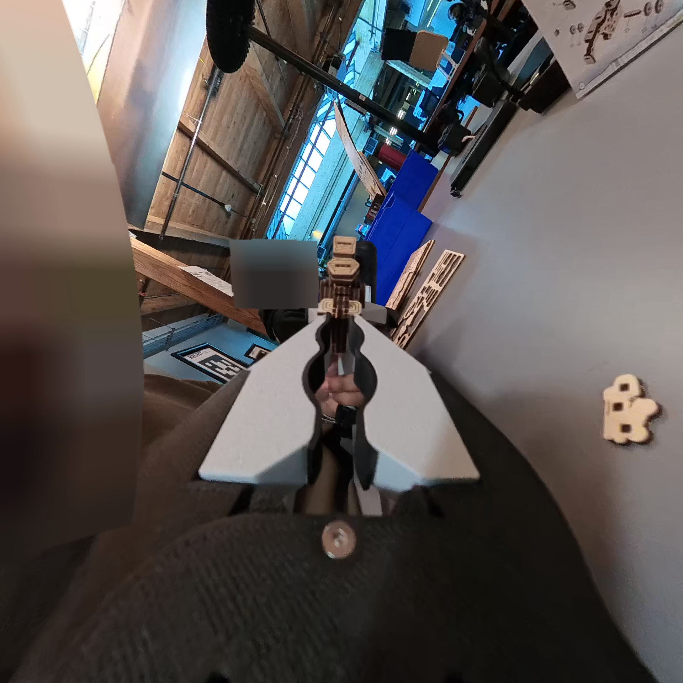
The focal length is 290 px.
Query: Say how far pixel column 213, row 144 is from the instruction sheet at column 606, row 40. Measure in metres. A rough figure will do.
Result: approx. 4.73 m
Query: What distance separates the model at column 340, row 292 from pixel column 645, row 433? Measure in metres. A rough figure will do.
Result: approx. 0.13 m
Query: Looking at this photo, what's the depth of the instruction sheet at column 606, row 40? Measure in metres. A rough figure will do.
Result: approx. 0.21 m
